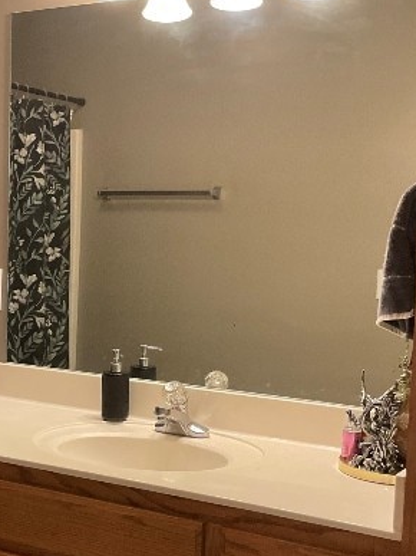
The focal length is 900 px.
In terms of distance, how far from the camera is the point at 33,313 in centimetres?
256

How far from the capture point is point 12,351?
2581mm

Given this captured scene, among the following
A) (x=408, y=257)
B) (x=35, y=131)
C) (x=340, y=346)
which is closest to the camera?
(x=408, y=257)

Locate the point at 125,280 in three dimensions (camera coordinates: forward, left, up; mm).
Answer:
(2404, 222, -8)

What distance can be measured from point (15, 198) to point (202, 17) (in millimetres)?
736

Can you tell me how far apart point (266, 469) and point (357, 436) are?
0.68 feet

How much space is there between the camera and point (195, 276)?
2311mm

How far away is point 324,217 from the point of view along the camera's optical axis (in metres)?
2.14

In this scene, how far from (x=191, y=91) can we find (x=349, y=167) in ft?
1.54

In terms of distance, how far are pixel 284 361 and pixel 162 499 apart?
1.83 ft

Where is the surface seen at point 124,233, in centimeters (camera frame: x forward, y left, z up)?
(241, 23, 12)

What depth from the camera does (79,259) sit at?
247 centimetres

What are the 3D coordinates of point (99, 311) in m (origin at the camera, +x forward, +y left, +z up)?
(2.44, 0.30, -0.09)

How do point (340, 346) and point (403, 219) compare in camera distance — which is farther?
point (340, 346)

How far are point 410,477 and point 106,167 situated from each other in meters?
1.25

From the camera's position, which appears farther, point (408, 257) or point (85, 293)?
point (85, 293)

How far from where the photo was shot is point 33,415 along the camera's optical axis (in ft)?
7.68

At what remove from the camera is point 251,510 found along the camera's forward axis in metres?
1.68

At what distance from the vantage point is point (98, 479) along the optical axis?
1820 mm

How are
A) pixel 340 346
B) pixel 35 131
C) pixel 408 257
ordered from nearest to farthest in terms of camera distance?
pixel 408 257 < pixel 340 346 < pixel 35 131

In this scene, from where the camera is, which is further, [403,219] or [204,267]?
[204,267]

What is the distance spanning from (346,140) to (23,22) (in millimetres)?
1012

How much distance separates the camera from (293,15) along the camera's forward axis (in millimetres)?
2171
